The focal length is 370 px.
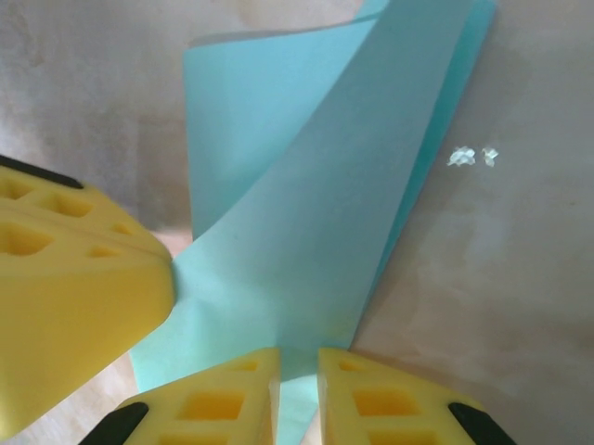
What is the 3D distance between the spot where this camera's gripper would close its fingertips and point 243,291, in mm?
24

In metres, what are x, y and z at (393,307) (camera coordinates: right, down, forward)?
(0.022, 0.019, 0.084)

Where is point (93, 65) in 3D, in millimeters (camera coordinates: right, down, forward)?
(-68, -54, 120)

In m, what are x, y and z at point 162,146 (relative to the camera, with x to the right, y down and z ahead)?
(-0.041, -0.024, 0.112)

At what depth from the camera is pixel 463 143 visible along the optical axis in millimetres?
68

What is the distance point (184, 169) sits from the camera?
109 millimetres

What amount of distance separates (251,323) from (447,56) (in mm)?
76

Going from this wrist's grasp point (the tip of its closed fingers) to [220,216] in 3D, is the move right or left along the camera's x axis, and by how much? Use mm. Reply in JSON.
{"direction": "left", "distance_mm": 22}

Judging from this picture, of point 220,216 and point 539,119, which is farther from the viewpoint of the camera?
point 220,216

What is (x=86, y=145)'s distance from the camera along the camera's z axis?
0.439ft

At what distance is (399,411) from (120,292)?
5.9 centimetres

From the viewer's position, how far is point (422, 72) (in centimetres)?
6.3

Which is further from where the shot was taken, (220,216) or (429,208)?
(220,216)

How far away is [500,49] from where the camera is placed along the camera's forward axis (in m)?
0.062

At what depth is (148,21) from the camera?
0.335 ft

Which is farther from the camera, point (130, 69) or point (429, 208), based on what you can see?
point (130, 69)

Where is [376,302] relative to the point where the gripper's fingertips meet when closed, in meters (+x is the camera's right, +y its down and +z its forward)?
(0.018, -0.017, -0.007)

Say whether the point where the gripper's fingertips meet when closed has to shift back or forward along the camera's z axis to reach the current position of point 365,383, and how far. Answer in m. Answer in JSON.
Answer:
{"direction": "back", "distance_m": 0.023}

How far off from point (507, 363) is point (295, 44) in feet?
0.262

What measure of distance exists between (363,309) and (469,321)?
0.074 feet

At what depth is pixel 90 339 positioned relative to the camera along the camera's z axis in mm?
68

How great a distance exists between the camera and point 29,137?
0.156 meters

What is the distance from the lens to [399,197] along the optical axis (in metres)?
0.072

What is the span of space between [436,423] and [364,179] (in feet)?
0.146
